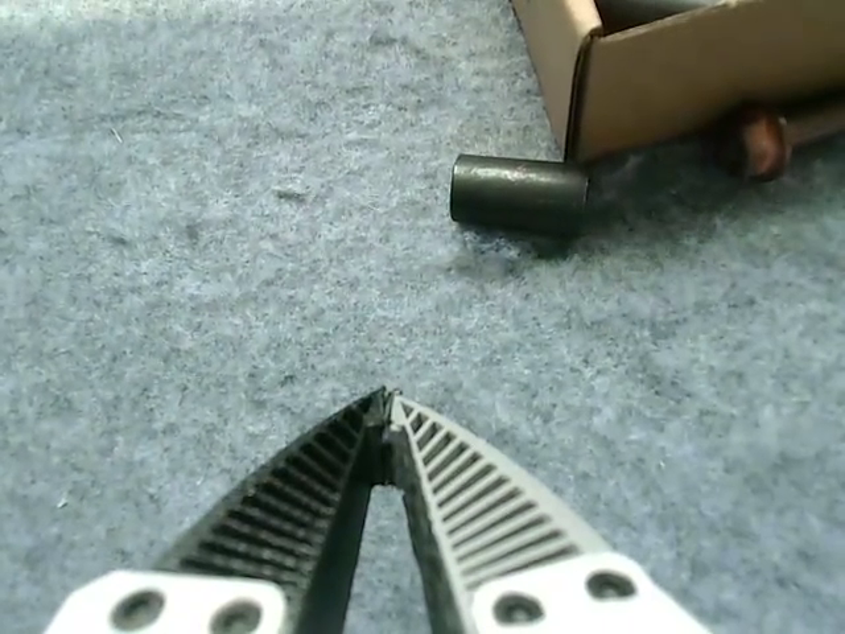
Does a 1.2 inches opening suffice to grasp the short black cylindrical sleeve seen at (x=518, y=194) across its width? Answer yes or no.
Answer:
yes
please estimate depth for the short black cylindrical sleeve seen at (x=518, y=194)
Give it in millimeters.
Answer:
149
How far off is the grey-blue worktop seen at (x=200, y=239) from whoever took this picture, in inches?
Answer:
7.1
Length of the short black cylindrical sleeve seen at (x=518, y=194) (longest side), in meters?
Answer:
0.034
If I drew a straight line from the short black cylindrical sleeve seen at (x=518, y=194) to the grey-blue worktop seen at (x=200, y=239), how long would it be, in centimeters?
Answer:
9.6
